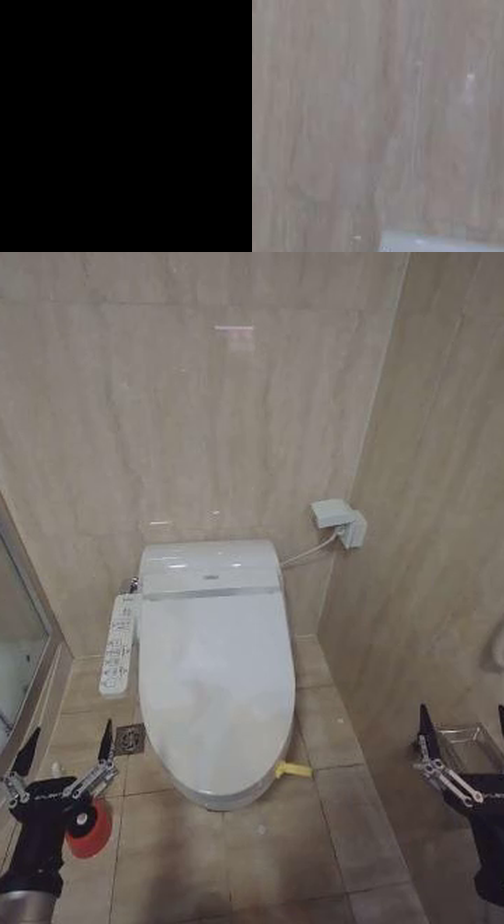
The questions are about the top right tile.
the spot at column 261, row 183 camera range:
90.0 centimetres
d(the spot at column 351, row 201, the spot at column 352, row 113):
14.0 centimetres
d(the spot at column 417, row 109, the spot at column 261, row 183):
35.0 centimetres
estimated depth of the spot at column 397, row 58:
90.1 centimetres
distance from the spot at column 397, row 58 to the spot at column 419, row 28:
6.7 centimetres
